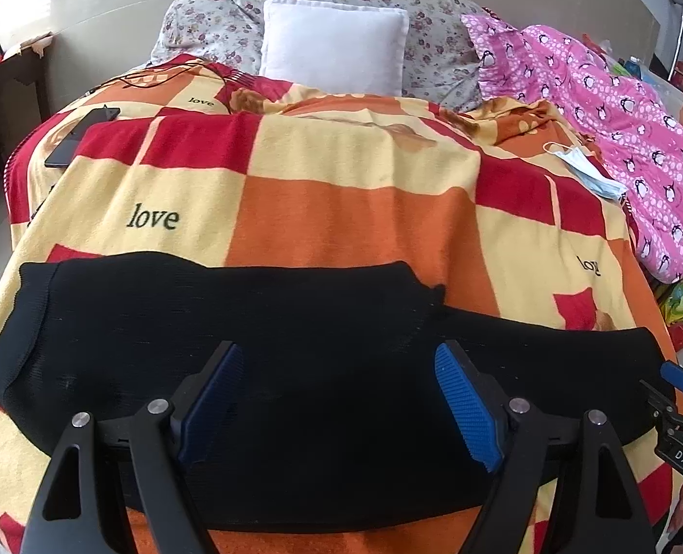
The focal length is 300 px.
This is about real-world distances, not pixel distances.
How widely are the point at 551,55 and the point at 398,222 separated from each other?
47.96 inches

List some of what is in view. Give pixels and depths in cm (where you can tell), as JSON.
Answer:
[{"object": "face mask", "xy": [583, 165], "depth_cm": 41.8}, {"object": "pink penguin quilt", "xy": [621, 126]}, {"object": "white pillow", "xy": [332, 46], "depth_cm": 57.7}, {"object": "dark phone", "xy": [78, 134]}]

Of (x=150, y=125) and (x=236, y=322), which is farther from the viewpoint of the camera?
(x=150, y=125)

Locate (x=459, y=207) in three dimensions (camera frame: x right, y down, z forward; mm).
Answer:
(107, -63, 252)

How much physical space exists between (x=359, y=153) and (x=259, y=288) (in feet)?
0.559

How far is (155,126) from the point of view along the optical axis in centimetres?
24.2

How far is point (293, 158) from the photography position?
255mm

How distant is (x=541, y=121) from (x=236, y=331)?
0.822m

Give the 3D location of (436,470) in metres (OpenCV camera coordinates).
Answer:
(0.049, 0.101, 0.126)

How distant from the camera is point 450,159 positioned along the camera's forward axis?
0.916 feet

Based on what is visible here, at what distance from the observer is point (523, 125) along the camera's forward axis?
0.570 m

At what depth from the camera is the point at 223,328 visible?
0.487ft

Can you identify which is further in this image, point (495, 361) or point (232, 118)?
point (232, 118)

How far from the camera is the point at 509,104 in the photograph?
1.893 feet

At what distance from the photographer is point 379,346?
0.157m

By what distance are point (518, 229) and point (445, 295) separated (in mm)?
151

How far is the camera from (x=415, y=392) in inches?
5.68

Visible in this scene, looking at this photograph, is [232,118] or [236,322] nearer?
[236,322]
